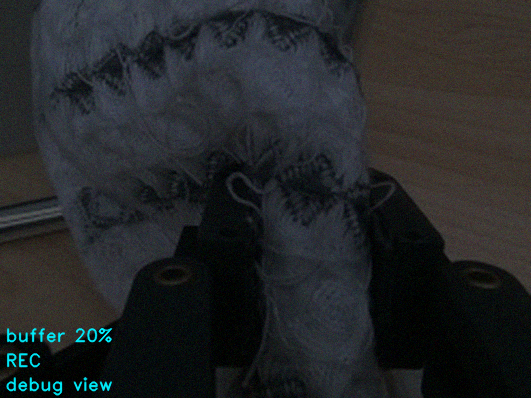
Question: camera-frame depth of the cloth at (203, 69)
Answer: That's 8.0 cm.

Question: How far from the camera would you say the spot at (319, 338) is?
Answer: It's about 7.7 cm away.

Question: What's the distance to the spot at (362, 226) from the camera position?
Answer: Close to 8.2 cm.

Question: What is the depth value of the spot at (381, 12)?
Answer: Somewhere near 18.9 cm.

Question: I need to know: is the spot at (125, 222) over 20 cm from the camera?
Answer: no

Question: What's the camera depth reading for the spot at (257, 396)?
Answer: The spot at (257, 396) sits about 7.9 cm away.

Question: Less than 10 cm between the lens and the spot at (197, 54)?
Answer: yes

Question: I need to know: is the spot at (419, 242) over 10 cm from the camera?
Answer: no

